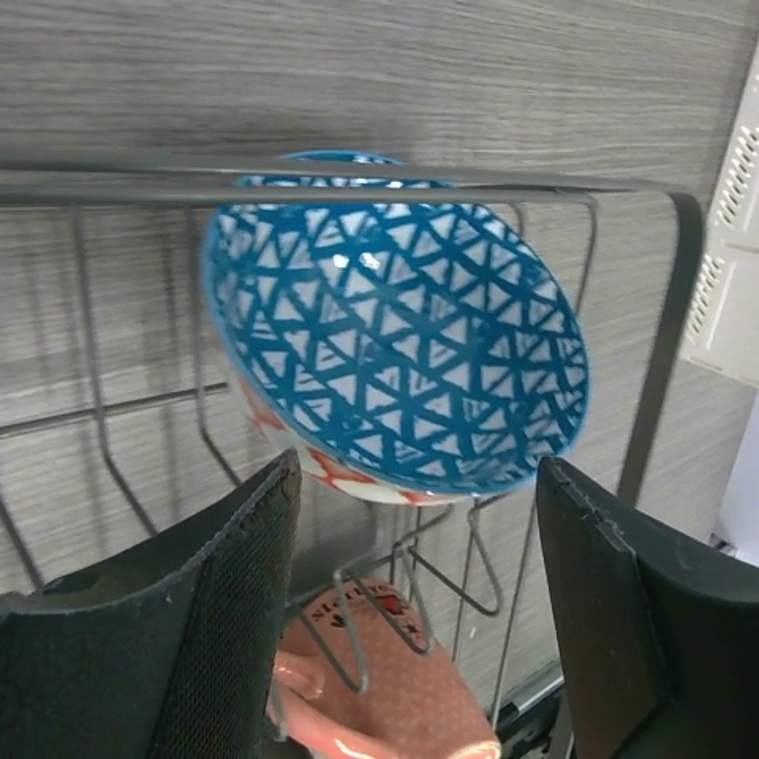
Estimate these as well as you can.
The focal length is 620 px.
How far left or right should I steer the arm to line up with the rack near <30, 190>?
10.9 cm to the left

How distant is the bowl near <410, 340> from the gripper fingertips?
8.1 cm

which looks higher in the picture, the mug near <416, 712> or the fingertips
the fingertips

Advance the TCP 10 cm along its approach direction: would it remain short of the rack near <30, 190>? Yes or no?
no

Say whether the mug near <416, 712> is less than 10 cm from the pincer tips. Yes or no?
no

